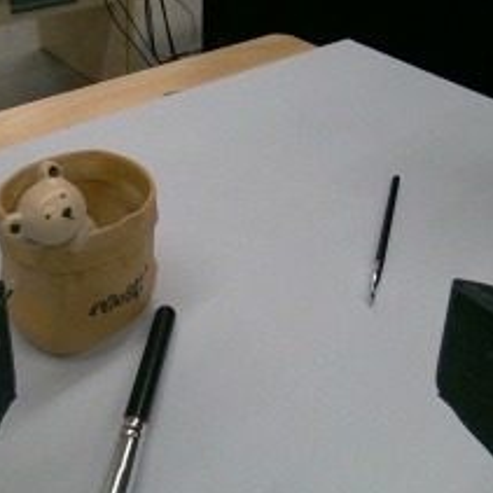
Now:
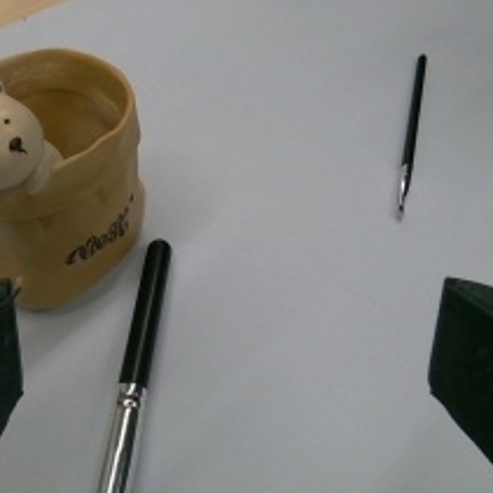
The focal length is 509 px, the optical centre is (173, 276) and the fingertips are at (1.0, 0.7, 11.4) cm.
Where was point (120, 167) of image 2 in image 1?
[140, 240]
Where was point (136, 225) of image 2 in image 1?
[148, 291]
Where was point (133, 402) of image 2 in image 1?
[135, 432]
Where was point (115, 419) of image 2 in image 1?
[118, 446]
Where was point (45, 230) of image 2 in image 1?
[77, 283]
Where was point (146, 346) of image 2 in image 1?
[149, 388]
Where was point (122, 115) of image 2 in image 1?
[145, 202]
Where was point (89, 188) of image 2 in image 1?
[115, 253]
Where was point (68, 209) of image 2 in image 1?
[98, 267]
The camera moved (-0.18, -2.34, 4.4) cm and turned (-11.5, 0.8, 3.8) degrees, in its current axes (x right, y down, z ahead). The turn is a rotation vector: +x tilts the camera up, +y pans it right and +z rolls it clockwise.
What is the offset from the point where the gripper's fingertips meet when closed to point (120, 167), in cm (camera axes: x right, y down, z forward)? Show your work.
In image 1: (140, 240)
Lens distortion: small
Without the rotation = (140, 240) rotated by (11.5, -0.8, -3.8) degrees = (126, 137)
Disparity in y = 137 − 167 = -30 px
Pixels from centre = 137 − 276 = -139 px
Depth = (focal length × move down − pixels from centre × move ahead) / disparity = (509 × (-2.34) − (-139) × 4.4) / (-30) = (-1191.06 − (-611.6)) / (-30) = -579.46 / (-30) = 19.3 cm
Right of the camera = (x − centre x) × depth / focal length = (120 − 173) × 19.3 / 509 = -2.0 cm
Down from the camera = (y − centre y) × depth / focal length = (167 − 276) × 19.3 / 509 = -4.1 cm
Offset = (right, down, depth) − fingertips = (-2.0, -4.1, 19.3) − (1.0, 0.7, 11.4) = (-3.0, -4.8, 7.9) cm
Would the fingertips close on that exact spot? no
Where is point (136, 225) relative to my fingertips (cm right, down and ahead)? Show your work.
In image 1: (148, 291)
Lens distortion: small
Without the rotation = (148, 291) rotated by (11.5, -0.8, -3.8) degrees = (138, 190)
Disparity in y = 190 − 225 = -35 px
Pixels from centre = 190 − 276 = -86 px
Depth = (focal length × move down − pixels from centre × move ahead) / disparity = (509 × (-2.34) − (-86) × 4.4) / (-35) = (-1191.06 − (-378.4)) / (-35) = -812.66 / (-35) = 23.2 cm
Right of the camera = (x − centre x) × depth / focal length = (136 − 173) × 23.2 / 509 = -1.7 cm
Down from the camera = (y − centre y) × depth / focal length = (225 − 276) × 23.2 / 509 = -2.3 cm
Offset = (right, down, depth) − fingertips = (-1.7, -2.3, 23.2) − (1.0, 0.7, 11.4) = (-2.7, -3.0, 11.8) cm
Would the fingertips close on that exact spot? no
